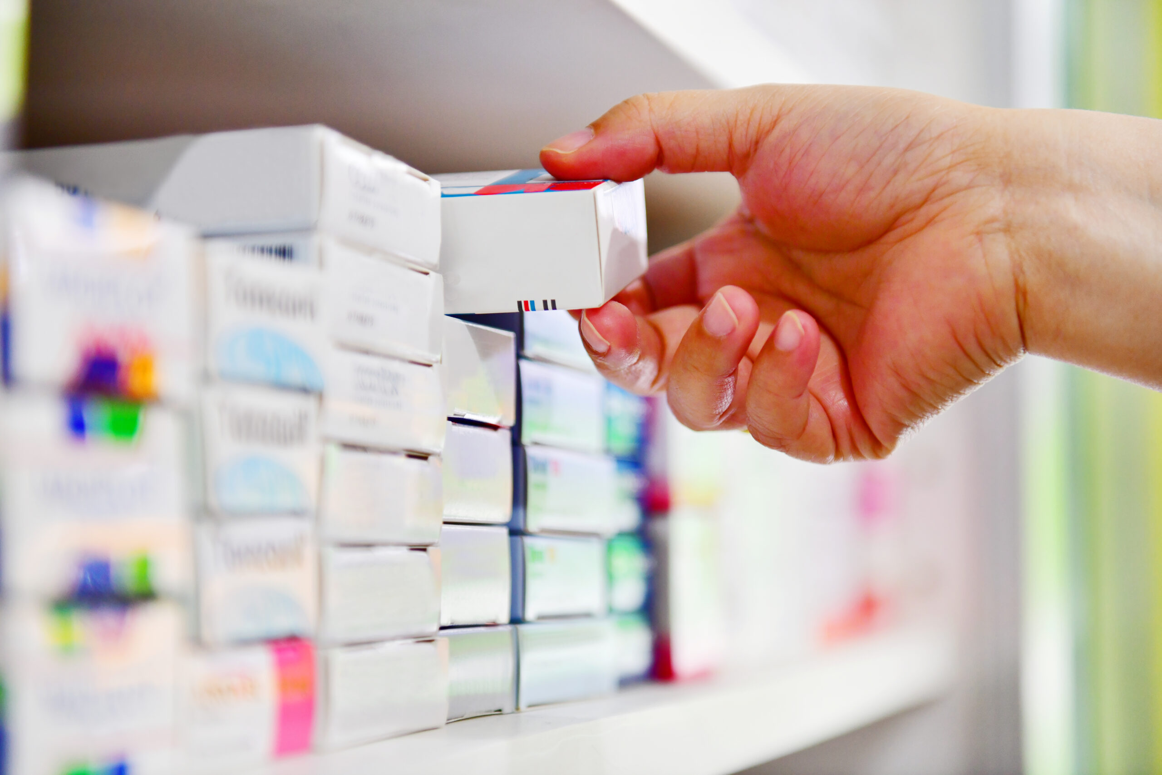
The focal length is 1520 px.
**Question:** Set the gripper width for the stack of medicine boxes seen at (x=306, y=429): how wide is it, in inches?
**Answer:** 2.4

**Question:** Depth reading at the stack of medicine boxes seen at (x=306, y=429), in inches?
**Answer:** 15.2

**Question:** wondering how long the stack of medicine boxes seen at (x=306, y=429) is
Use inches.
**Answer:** 6.3

